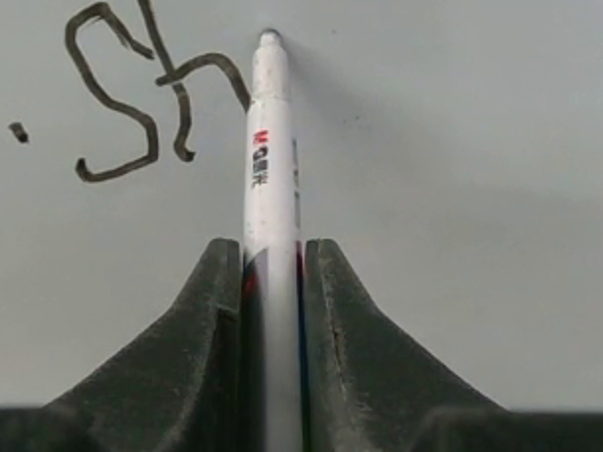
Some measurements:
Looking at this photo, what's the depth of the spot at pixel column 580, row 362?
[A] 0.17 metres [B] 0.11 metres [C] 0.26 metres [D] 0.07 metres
C
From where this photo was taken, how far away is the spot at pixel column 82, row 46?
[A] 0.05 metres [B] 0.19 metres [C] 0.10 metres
B
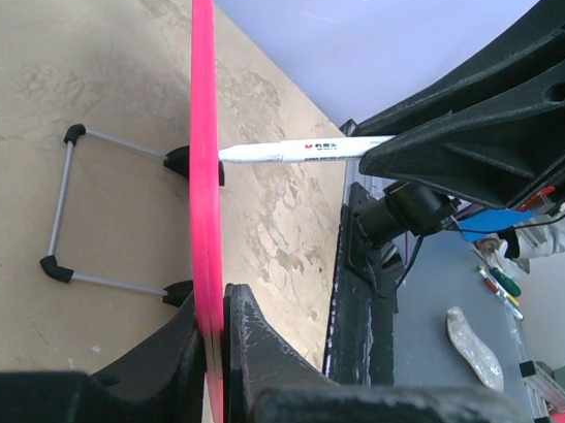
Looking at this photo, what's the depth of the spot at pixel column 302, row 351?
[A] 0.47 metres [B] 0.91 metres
A
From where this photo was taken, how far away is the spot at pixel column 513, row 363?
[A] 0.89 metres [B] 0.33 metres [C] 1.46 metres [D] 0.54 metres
A
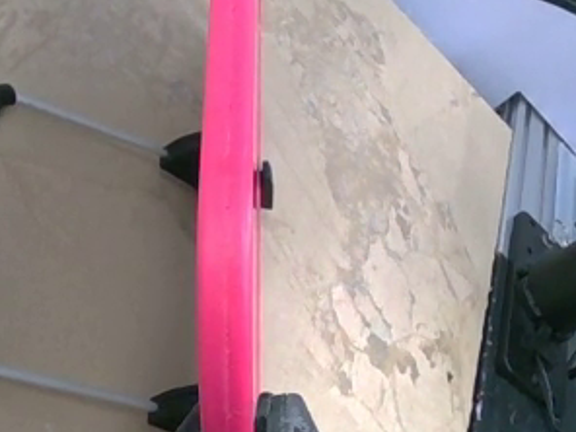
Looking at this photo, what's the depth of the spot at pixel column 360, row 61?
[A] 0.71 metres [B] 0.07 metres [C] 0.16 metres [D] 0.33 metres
A
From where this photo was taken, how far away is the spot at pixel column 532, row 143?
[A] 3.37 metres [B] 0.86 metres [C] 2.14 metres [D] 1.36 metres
B
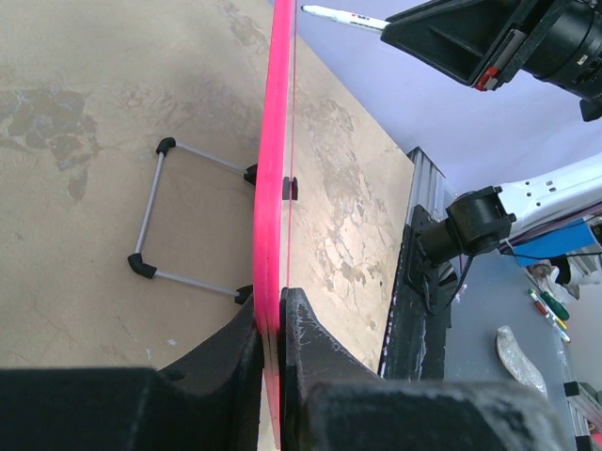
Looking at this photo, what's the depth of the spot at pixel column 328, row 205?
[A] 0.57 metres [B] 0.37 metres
A
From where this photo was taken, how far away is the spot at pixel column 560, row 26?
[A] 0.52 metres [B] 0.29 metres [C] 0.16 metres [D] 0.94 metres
B
